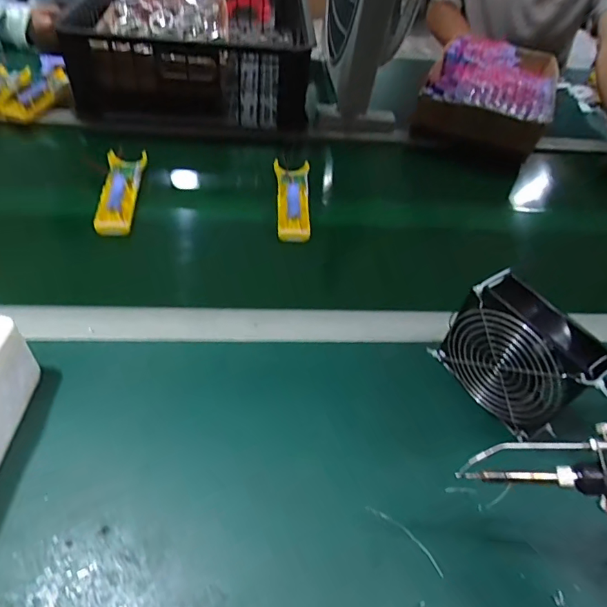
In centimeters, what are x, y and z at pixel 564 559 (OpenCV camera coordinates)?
(21.2, 20.8, 37.1)

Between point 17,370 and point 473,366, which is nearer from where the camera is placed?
point 17,370

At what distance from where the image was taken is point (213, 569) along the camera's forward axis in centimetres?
34.9

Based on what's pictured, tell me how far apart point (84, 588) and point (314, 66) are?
987 mm

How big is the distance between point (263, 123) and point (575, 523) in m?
0.70

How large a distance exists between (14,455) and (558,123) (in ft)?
3.91

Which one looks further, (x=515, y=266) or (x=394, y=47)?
(x=515, y=266)

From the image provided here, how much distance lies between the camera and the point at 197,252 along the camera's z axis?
0.89 meters

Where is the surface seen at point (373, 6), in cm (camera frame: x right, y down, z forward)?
(10.2, -43.2, 66.3)

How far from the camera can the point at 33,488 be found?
374 mm

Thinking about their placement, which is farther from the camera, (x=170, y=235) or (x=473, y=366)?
(x=170, y=235)

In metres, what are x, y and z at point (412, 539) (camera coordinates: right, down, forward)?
(0.089, 0.193, 0.374)

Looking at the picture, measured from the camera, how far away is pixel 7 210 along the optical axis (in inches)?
32.25

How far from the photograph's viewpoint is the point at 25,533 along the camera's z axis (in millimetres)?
350

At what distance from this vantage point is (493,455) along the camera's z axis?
0.30 m

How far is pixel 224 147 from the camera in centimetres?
81.9

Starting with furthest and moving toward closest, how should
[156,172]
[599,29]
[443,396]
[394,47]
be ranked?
[599,29] → [156,172] → [394,47] → [443,396]

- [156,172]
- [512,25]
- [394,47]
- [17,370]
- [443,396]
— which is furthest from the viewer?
[512,25]

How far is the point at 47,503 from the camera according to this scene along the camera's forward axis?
0.37 meters

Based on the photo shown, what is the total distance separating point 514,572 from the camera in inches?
14.29

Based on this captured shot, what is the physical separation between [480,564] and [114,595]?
0.28 meters

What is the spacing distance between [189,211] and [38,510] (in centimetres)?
61.3

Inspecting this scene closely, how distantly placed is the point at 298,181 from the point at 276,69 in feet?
0.69
